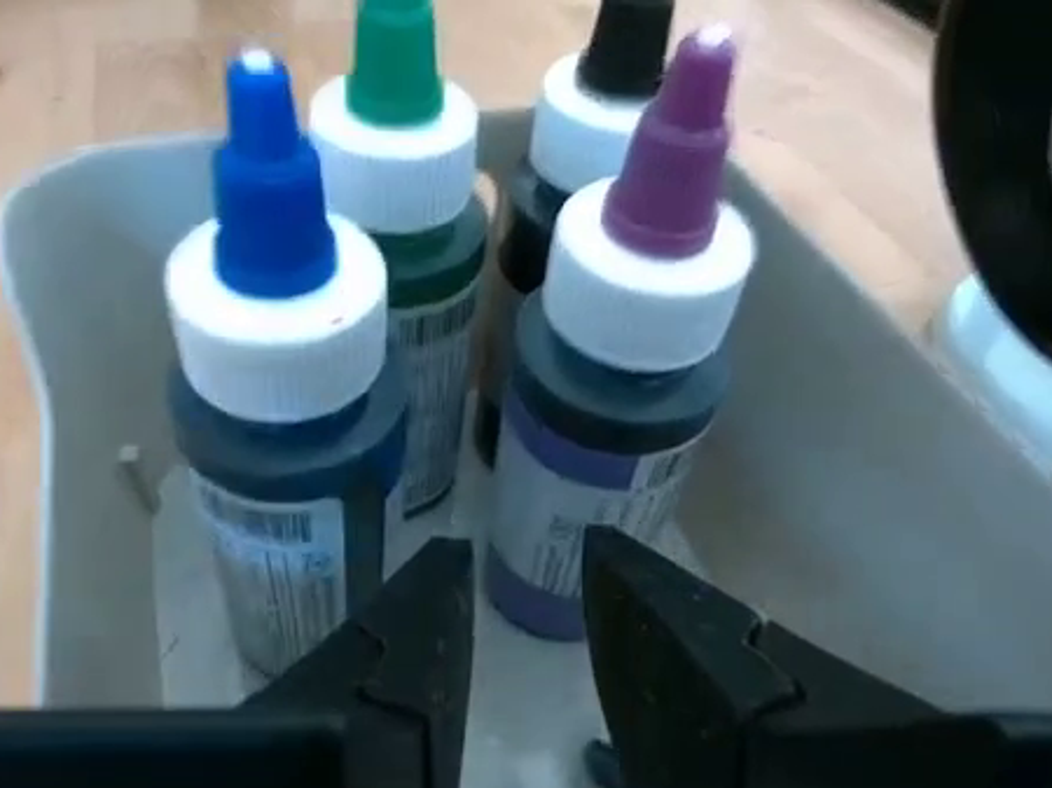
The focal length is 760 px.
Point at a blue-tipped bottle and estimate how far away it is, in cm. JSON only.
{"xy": [288, 386], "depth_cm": 9.4}
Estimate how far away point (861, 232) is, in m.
0.290
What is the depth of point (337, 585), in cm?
12.3
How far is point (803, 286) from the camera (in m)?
0.142
